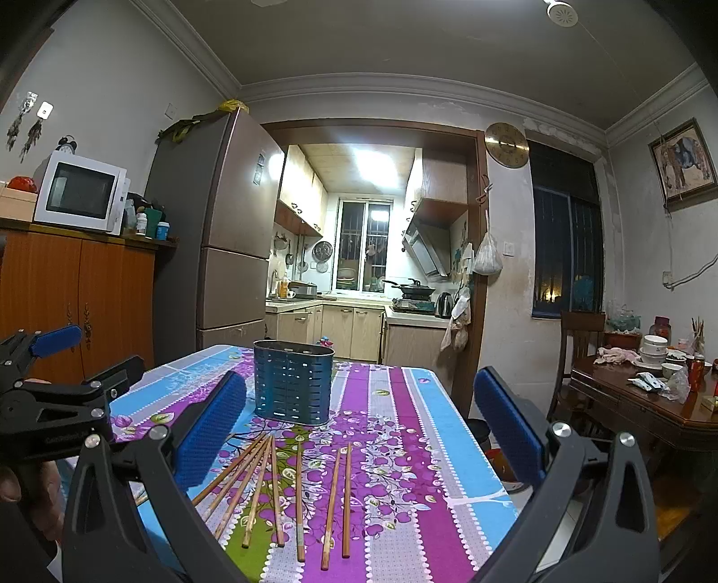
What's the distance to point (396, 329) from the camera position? about 1.872 m
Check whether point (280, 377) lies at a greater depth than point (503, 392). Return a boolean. true
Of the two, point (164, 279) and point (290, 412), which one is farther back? point (164, 279)
